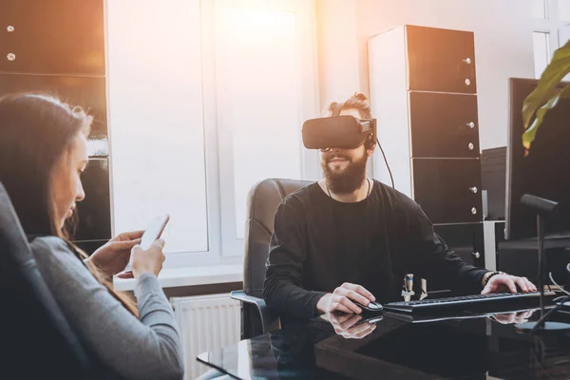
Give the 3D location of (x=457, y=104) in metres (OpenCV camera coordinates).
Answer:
(0.86, -0.42, 3.01)

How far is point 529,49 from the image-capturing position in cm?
383

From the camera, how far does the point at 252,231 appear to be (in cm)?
193

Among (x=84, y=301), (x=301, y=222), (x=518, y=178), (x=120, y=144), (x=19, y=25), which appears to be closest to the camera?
(x=84, y=301)

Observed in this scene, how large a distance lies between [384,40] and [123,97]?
53.2 inches

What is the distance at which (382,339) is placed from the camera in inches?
41.2

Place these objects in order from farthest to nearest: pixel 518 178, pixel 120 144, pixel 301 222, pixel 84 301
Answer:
pixel 120 144 → pixel 301 222 → pixel 518 178 → pixel 84 301

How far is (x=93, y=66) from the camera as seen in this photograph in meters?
2.39

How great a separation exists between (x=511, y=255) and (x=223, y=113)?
1591 millimetres

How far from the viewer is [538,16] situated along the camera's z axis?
4.17m

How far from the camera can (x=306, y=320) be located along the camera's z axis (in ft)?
5.08

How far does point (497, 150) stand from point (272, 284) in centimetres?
182

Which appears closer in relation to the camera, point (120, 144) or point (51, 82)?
point (51, 82)

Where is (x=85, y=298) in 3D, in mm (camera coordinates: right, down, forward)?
(-245, 134, 744)

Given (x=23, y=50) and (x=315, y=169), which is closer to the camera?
(x=23, y=50)

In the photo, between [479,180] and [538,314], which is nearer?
[538,314]

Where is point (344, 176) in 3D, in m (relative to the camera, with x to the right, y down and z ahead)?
(0.19, -0.04, 1.97)

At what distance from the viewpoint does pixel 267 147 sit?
11.0 ft

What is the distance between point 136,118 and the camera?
3055mm

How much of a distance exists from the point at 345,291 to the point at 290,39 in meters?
2.32

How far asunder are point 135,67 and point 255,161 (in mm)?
794

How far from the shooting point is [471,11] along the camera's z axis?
143 inches

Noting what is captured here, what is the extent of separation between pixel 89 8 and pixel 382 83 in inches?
58.3
